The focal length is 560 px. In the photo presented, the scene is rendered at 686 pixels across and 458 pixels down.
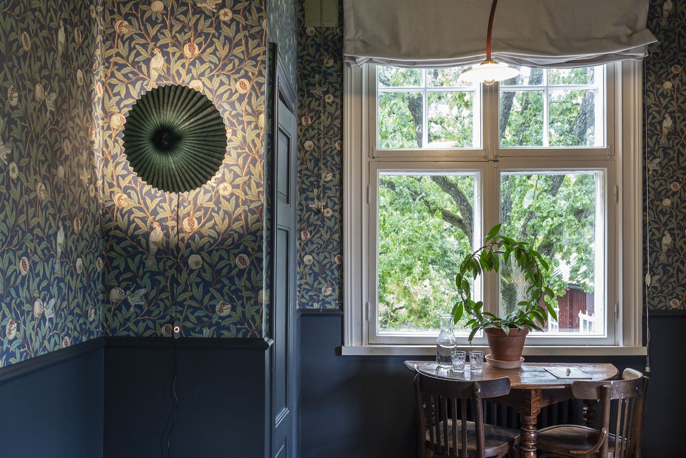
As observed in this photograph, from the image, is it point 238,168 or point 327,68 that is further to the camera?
point 327,68

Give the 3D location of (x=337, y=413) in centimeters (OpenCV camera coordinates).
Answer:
(-3, 113, 342)

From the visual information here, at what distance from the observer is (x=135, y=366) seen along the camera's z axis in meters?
2.41

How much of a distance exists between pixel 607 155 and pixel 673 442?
5.82 ft

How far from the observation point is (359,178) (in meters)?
3.47

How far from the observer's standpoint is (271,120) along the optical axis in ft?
8.36

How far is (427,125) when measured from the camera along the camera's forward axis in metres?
3.52

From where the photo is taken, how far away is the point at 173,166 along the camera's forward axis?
240 centimetres

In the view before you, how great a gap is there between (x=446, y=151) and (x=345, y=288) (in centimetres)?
104

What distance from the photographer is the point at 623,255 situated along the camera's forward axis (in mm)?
3412

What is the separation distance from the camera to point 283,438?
2895 mm

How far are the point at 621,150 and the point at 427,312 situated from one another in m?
1.54

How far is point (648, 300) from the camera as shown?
3.40 m

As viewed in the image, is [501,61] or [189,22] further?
[501,61]

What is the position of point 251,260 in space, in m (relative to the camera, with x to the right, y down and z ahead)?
(-0.39, 0.13, 2.40)

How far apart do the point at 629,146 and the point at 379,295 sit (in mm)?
1778

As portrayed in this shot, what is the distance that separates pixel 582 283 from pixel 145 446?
104 inches

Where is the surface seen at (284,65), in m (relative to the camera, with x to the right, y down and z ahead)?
(-0.30, -0.83, 2.87)

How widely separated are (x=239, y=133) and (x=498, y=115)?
1780 millimetres

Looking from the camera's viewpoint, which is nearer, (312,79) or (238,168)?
(238,168)

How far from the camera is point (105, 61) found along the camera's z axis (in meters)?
2.46
